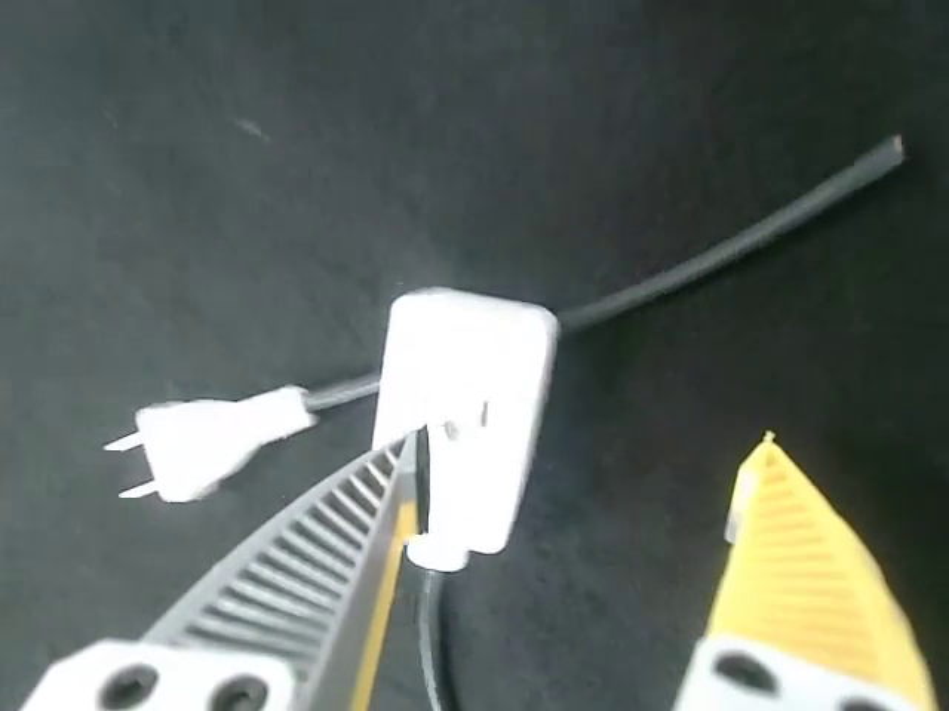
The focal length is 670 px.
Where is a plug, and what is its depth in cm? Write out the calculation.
Location: (196, 443)
Edges: (206, 400), (217, 483)
Span in pixels = sqrt((217 - 206)^2 + (483 - 400)^2) = 84 px
Real span: about 2.1 cm
Depth = focal length * real span / span in pixels = 670 * 2.1 / 84 = 16.8 cm
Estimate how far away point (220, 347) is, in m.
0.168
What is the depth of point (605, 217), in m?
0.141
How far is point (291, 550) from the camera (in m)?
0.096
